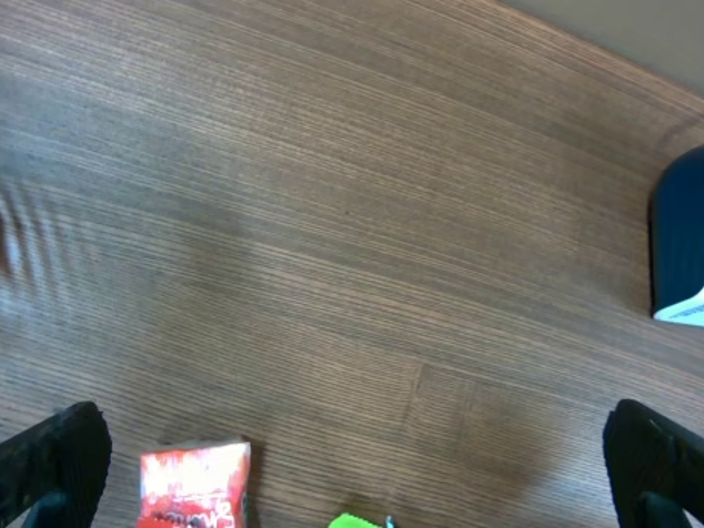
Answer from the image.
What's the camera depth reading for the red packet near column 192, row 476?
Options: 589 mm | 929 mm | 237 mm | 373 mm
237 mm
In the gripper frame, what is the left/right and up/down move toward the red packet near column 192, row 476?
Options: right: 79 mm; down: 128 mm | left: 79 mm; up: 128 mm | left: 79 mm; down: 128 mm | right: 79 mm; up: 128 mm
left: 79 mm; down: 128 mm
